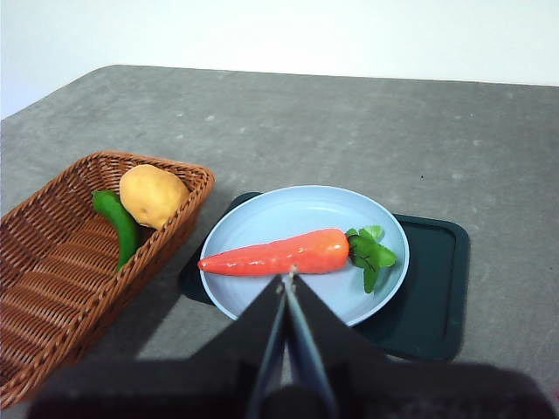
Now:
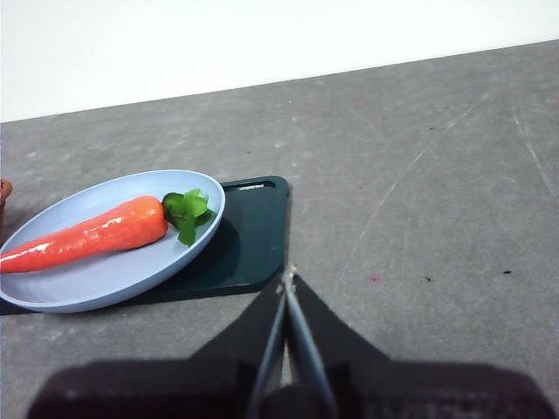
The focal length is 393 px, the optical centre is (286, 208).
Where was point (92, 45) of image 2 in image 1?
[277, 12]
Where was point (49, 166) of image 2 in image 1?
[226, 137]
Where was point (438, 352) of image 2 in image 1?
out of view
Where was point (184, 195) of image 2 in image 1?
[372, 240]
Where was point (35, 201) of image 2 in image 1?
[218, 178]
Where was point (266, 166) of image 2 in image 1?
[442, 202]
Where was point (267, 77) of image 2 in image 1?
[448, 73]
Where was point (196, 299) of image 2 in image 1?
hidden
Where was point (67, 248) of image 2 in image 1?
[263, 264]
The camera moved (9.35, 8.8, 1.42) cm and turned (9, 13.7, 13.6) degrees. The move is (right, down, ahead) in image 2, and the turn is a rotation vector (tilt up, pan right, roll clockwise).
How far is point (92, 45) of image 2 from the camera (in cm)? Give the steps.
Match in image 1: (277, 12)
Lens distortion: small
Corrected for the turn = (277, 12) rotated by (-9, -13.7, -13.6) degrees = (146, 95)
Disparity in x = 146 − 92 = 54 px
Pixels from centre = 146 − 286 = -140 px
Depth = (focal length × move right − pixels from centre × move ahead) / disparity = (393 × 9.35 − (-140) × 1.42) / 54 = (3674.55 − (-198.8)) / 54 = 3873.35 / 54 = 71.7 cm
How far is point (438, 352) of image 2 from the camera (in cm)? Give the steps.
Match in image 1: out of view, so can't triangulate
Estimated depth ≈ 23.3 cm
